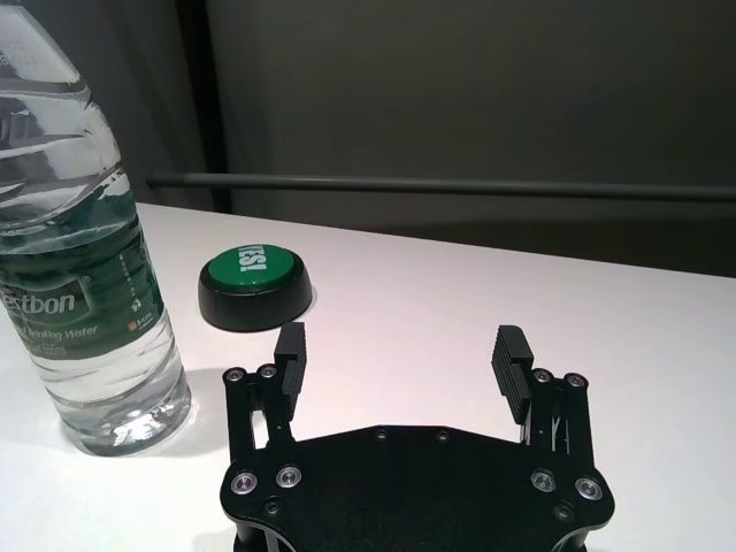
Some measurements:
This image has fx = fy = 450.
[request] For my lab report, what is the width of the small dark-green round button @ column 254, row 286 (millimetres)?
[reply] 81 millimetres.
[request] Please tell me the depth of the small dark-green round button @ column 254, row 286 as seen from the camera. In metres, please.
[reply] 0.321 metres.
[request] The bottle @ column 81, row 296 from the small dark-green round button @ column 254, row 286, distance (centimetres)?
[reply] 14.2 centimetres.
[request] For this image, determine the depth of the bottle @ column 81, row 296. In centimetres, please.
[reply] 18.4 centimetres.
